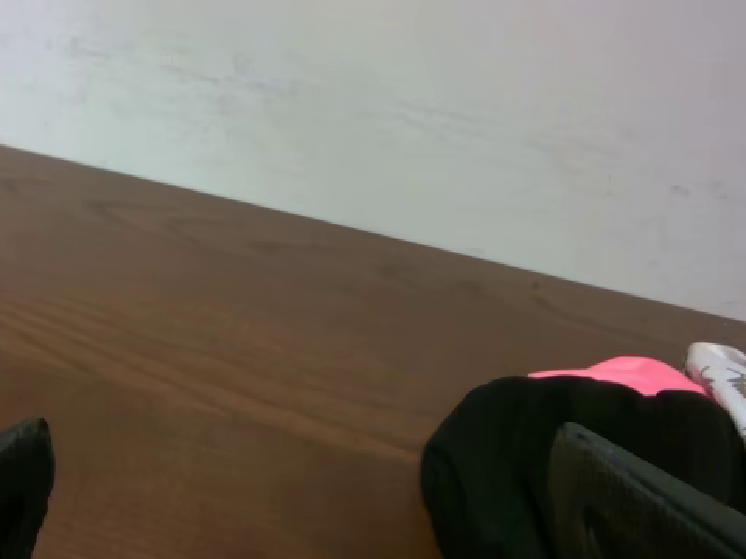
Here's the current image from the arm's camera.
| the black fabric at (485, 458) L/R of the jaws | right |
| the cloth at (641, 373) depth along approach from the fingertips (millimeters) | 203 |
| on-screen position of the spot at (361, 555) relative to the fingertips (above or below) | below |
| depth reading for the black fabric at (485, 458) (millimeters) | 278 |
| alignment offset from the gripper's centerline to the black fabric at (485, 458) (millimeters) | 102 right and 136 down |
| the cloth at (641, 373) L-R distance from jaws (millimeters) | 223 right |
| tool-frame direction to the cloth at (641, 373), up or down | down |
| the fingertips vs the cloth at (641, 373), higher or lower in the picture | lower |
